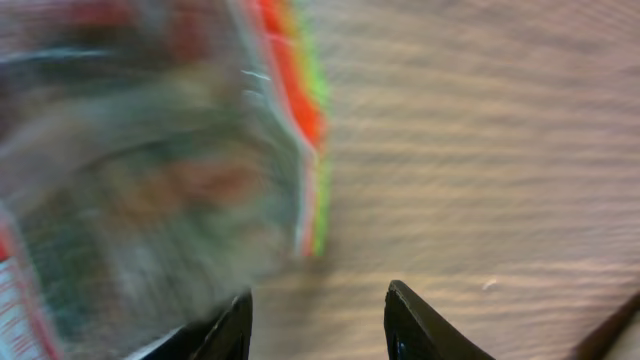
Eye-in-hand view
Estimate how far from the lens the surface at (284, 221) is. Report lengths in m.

Depth: 0.113m.

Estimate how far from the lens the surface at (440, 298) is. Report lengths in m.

Depth: 0.165m.

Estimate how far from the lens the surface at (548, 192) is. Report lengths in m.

Depth: 0.178m.

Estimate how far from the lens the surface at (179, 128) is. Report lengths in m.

Depth: 0.093m.

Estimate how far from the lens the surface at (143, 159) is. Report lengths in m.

Depth: 0.091m.

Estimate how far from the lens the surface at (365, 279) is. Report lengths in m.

Depth: 0.144m.

